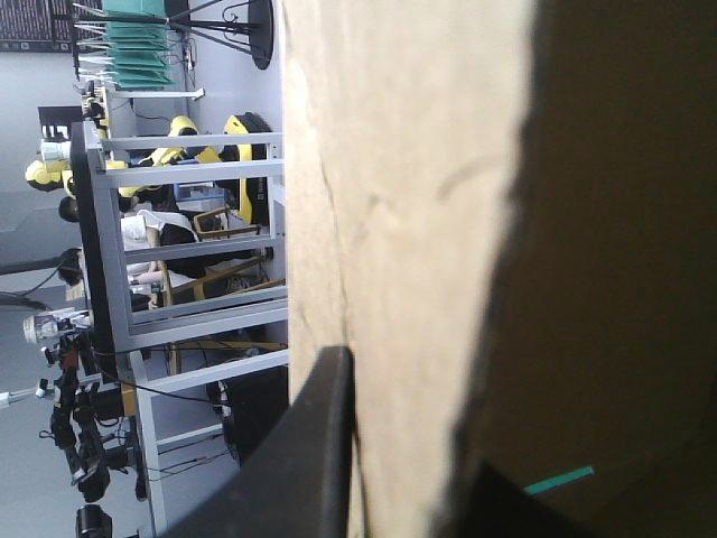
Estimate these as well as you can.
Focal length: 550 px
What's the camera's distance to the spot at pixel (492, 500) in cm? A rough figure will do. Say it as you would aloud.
six centimetres
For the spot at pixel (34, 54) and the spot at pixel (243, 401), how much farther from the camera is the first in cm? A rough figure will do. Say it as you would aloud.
one hundred thirty-five centimetres
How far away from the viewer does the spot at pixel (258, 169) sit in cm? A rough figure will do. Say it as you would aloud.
two hundred seventeen centimetres
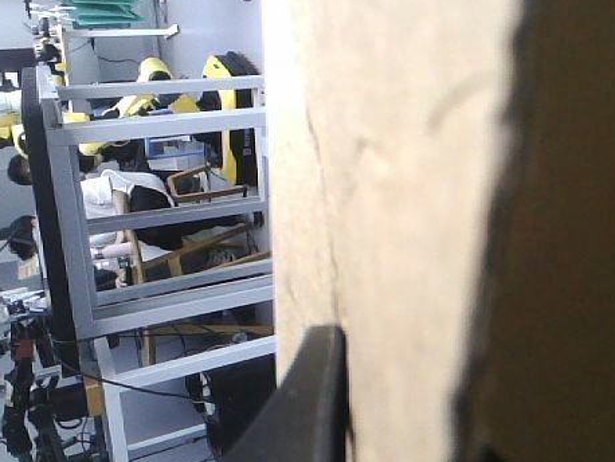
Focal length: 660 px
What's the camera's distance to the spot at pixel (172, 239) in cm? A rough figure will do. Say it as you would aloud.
three hundred sixty-five centimetres
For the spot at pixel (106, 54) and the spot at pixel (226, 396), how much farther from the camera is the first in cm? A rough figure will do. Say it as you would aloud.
one hundred fifty-nine centimetres
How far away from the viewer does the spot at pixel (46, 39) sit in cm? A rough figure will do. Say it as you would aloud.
four hundred ten centimetres
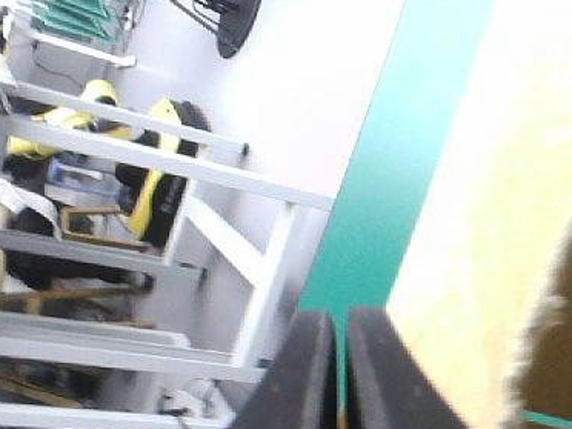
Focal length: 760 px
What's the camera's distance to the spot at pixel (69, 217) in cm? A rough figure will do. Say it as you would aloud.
three hundred eighty-eight centimetres
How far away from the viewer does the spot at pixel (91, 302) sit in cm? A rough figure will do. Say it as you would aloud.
three hundred sixty-five centimetres
